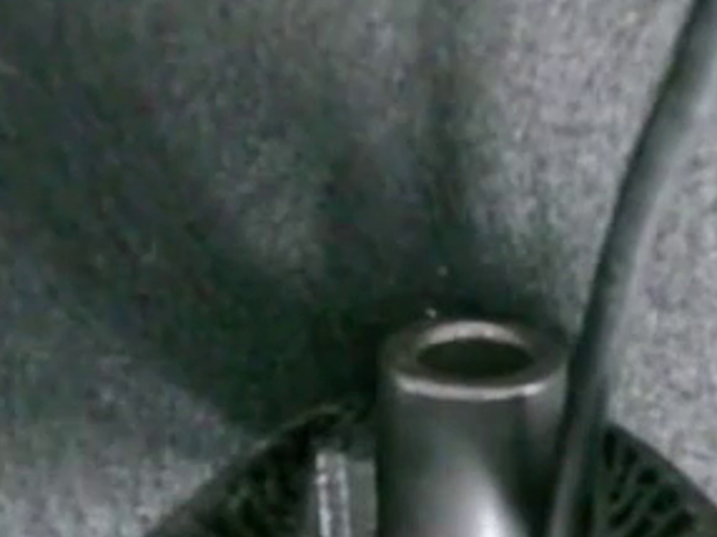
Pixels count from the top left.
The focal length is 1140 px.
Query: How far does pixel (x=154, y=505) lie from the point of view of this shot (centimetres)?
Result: 18 cm.
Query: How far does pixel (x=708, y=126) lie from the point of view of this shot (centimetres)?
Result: 16 cm.
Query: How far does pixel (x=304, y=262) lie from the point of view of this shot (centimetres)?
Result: 17 cm.
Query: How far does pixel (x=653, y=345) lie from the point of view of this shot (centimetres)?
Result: 17 cm.
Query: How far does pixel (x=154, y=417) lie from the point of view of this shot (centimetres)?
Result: 18 cm.
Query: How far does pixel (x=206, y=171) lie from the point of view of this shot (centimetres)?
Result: 16 cm.
